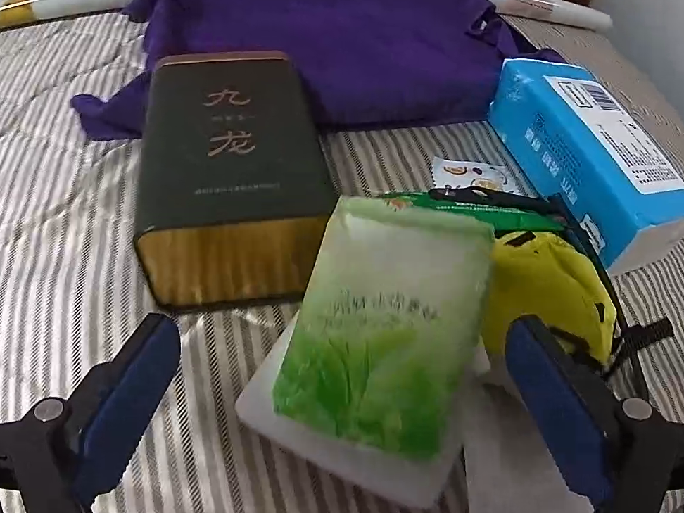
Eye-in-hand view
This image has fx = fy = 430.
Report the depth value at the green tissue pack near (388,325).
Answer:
119 millimeters
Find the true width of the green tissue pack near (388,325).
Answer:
53 millimeters
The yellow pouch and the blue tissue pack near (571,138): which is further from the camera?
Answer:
the blue tissue pack
